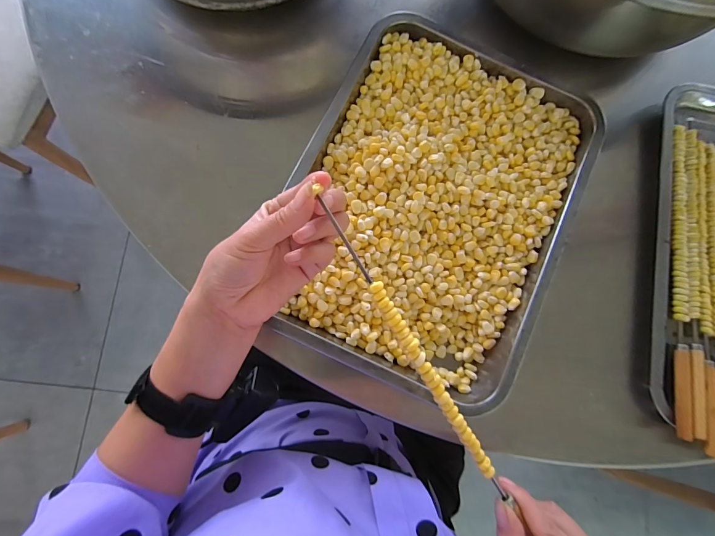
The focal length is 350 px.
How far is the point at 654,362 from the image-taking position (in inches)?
13.59

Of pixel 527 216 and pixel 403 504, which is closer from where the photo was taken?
pixel 403 504

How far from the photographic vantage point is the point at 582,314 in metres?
0.368

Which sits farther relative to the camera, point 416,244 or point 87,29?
point 87,29

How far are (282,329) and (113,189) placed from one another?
0.791 feet

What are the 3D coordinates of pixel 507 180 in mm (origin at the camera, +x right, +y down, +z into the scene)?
(150, -87, 348)

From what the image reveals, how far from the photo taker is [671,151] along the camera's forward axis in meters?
0.386

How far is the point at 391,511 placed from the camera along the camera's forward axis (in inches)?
10.92

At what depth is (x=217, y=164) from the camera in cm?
37.7

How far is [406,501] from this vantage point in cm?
28.5

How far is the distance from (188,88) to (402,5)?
27.2cm

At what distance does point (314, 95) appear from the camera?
40.3 cm

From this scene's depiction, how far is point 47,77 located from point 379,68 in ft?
1.159

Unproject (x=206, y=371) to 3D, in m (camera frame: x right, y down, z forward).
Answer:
(-0.112, 0.078, 0.261)

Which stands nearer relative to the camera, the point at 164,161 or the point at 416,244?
the point at 416,244

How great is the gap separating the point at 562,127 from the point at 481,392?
0.292 m

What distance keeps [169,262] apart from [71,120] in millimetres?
186

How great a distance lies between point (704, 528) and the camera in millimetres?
956

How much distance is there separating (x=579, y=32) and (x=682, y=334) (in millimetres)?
344

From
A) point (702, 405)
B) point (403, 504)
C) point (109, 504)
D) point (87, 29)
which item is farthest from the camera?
point (87, 29)

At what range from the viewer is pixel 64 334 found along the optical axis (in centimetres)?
95.8

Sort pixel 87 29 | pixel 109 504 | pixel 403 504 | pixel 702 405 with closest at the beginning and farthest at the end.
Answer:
1. pixel 109 504
2. pixel 403 504
3. pixel 702 405
4. pixel 87 29

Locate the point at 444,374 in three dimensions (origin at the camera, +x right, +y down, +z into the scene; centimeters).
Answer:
(8.5, 10.4, 33.8)
